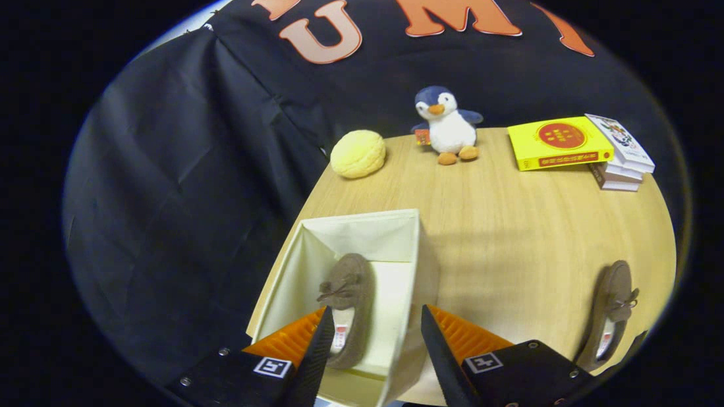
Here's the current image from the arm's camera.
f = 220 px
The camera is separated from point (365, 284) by 33.0 centimetres.
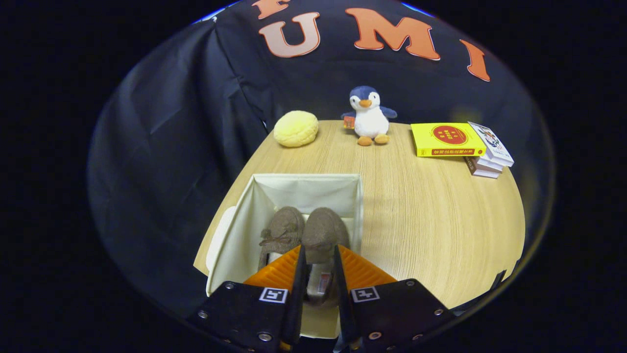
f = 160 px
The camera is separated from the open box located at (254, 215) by 27.3 centimetres.
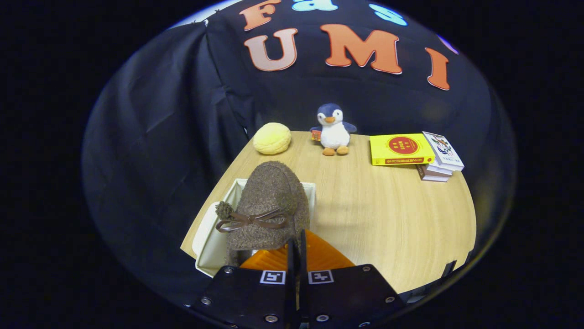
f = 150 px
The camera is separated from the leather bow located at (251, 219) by 12.7 centimetres.
